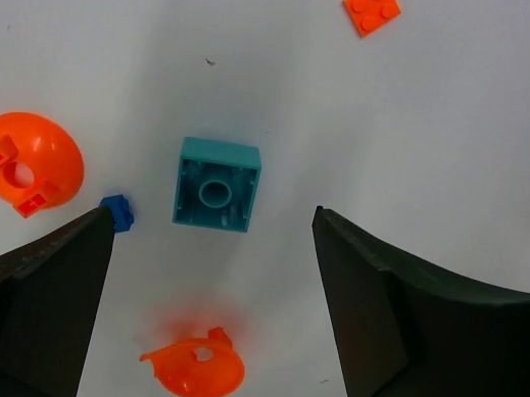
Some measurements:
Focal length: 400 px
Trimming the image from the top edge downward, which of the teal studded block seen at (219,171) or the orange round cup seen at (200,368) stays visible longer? The orange round cup.
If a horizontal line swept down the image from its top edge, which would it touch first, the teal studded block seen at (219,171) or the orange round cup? The teal studded block.
